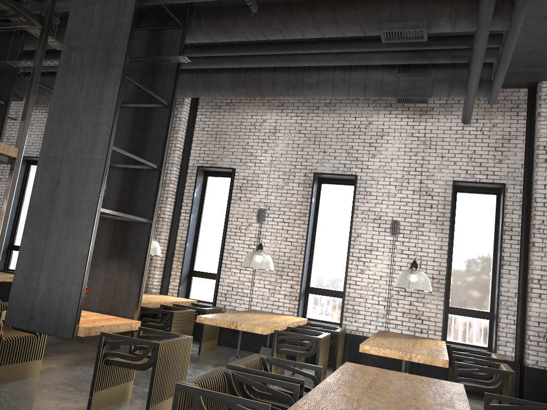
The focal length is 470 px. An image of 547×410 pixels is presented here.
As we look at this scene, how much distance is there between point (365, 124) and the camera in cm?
865

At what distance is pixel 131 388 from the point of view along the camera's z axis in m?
4.91

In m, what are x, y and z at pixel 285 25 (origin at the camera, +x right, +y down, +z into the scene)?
(0.14, -2.00, 5.57)

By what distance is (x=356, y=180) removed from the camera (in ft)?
27.7

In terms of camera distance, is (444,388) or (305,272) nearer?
(444,388)

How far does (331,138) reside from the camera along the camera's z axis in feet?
28.9

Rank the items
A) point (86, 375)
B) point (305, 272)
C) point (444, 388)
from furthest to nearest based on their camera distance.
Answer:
point (305, 272) > point (86, 375) > point (444, 388)

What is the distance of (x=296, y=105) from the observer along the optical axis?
360 inches

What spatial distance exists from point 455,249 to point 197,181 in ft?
16.4

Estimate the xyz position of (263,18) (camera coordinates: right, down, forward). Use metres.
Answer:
(-0.12, -2.09, 5.60)

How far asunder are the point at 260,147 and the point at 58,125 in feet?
15.7

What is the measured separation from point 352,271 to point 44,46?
20.8ft

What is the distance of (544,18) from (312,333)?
200 inches

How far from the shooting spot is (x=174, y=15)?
18.3 feet

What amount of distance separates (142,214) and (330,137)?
14.4 ft

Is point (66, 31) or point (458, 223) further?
point (458, 223)

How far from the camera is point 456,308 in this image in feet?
25.7

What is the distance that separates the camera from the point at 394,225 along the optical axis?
8024 millimetres

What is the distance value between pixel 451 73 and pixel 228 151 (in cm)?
448

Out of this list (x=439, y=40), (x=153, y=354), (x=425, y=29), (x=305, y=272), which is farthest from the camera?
(x=305, y=272)

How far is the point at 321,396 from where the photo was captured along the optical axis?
298cm

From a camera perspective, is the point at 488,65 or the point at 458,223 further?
the point at 458,223

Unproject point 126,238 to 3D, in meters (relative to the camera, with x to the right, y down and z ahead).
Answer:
(-1.71, 0.51, 5.50)
